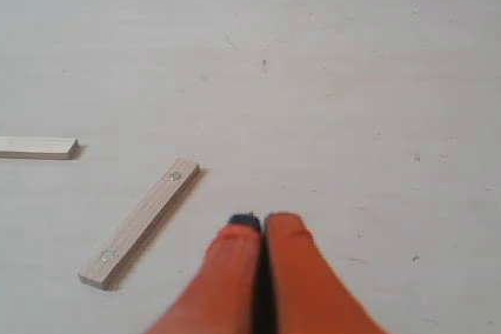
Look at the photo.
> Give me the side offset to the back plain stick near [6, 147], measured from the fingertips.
Just about 19.6 cm to the left.
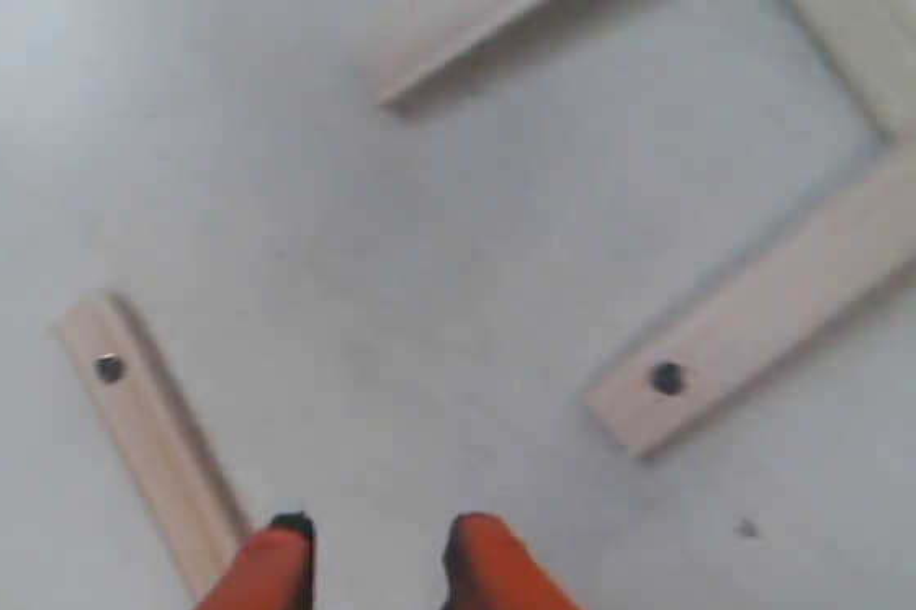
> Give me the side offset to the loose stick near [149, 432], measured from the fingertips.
Just about 6.1 cm to the left.
